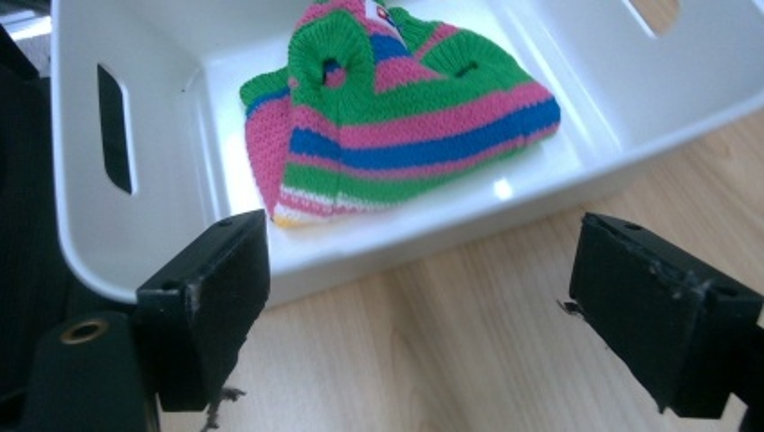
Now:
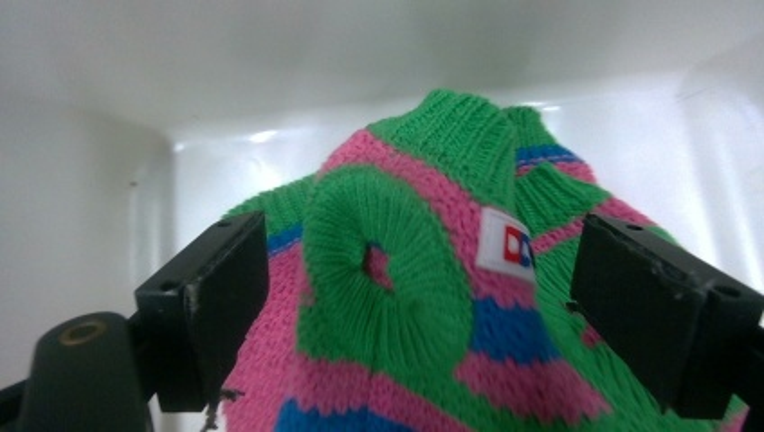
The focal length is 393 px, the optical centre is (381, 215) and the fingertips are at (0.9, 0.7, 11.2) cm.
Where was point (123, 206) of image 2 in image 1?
[179, 103]
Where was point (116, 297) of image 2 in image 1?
[181, 154]
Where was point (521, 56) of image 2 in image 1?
out of view
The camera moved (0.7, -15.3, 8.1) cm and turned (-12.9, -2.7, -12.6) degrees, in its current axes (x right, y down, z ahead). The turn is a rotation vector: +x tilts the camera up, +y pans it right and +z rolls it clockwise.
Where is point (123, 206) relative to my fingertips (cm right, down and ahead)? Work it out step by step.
Match in image 1: (179, 103)
Lens distortion: small
With the camera's turn undone = (179, 103) rotated by (12.9, 2.7, 12.6) degrees = (223, -42)
Disparity in y = -42 - 206 = -248 px
Pixels from centre = -42 - 215 = -257 px
Depth = (focal length · move down - pixels from centre · move ahead) / disparity = (393 · (-15.3) - (-257) · 8.1) / (-248) = (-6012.9 - (-2081.7)) / (-248) = -3931.2 / (-248) = 15.9 cm
Right of the camera = (x - centre x) · depth / focal length = (123 - 381) · 15.9 / 393 = -10.4 cm
Down from the camera = (y - centre y) · depth / focal length = (206 - 215) · 15.9 / 393 = -0.4 cm
From the fingertips = (right, down, depth) - fingertips = (-10.4, -0.4, 15.9) - (0.9, 0.7, 11.2) = (-11.3, -1.1, 4.7) cm
Would the fingertips close on that exact spot? no
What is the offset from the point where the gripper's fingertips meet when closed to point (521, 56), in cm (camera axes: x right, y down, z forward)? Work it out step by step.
Match in image 1: out of view, so can't triangulate
Depth ≈ 13.8 cm
Right of the camera = (x - centre x) · depth / focal length = (521 - 381) · 13.8 / 393 = 4.9 cm
Down from the camera = (y - centre y) · depth / focal length = (56 - 215) · 13.8 / 393 = -5.6 cm
From the fingertips = (right, down, depth) - fingertips = (4.9, -5.6, 13.8) - (0.9, 0.7, 11.2) = (4.0, -6.3, 2.6) cm
Would the fingertips close on that exact spot? no
